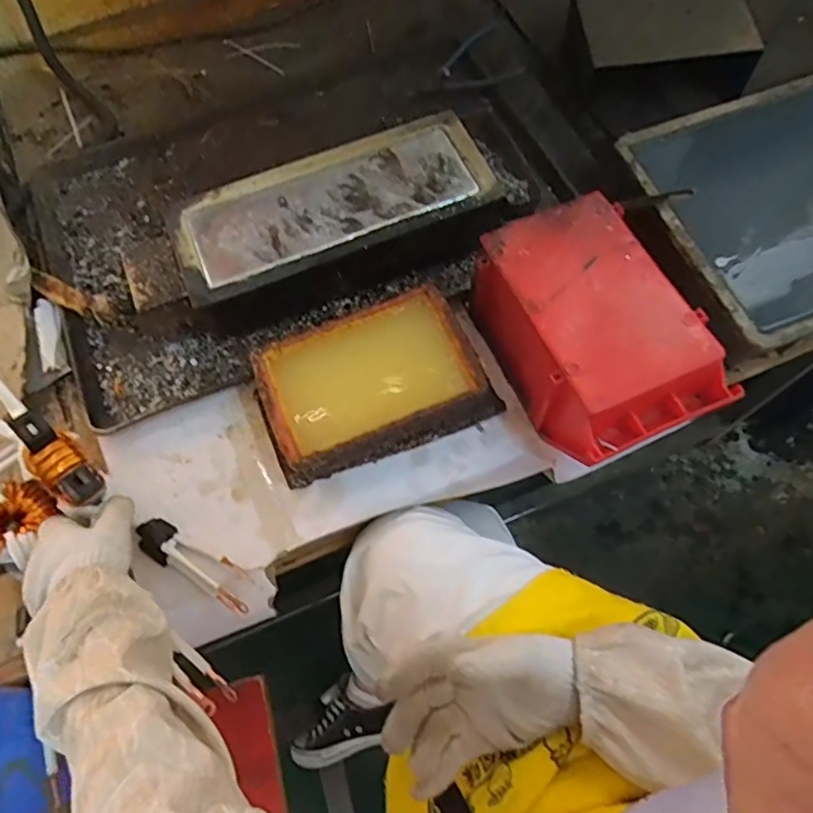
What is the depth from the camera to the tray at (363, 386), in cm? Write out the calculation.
Edge pixels: (265, 421), (470, 344)
Real size across the line of sight ≈ 21.7 cm
Size in pixels = √((470 - 265)² + (421 - 344)²) = 219 px
Focal length ≈ 580 px
Distance from the camera = focal length · real size / size in pixels = 580 · 21.7 / 219 = 57.5 cm
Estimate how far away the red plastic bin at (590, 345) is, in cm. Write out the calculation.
Edge pixels: (532, 214), (654, 436)
Real size across the line of sight ≈ 24.0 cm
Size in pixels = √((654 - 532)² + (436 - 214)²) = 253 px
Distance from the camera = focal length · real size / size in pixels = 580 · 24.0 / 253 = 55.0 cm
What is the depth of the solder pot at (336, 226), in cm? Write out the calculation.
Edge pixels: (183, 280), (496, 174)
Real size across the line of sight ≈ 36.4 cm
Size in pixels = √((496 - 183)² + (280 - 174)²) = 330 px
Distance from the camera = focal length · real size / size in pixels = 580 · 36.4 / 330 = 64.0 cm
